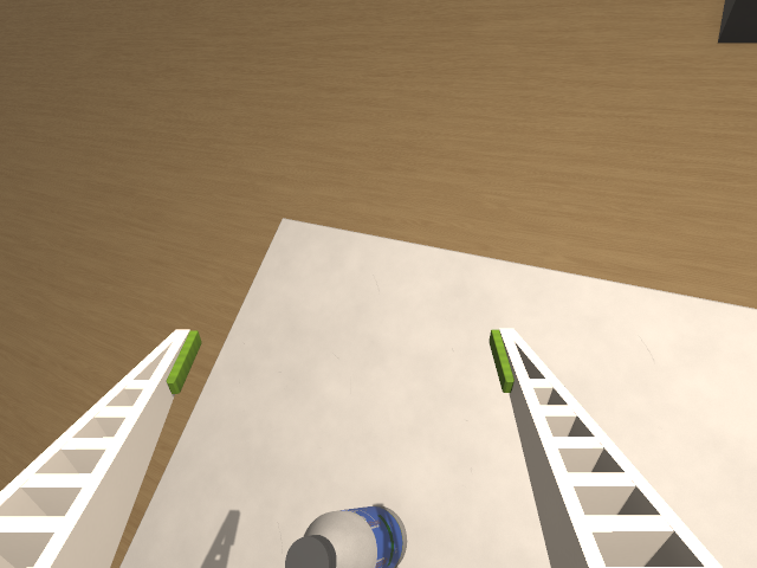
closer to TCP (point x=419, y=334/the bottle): the bottle
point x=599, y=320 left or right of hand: right
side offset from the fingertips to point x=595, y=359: 8.3 inches right
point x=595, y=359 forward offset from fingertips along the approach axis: 7.7 inches
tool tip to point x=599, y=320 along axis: 9.0 inches
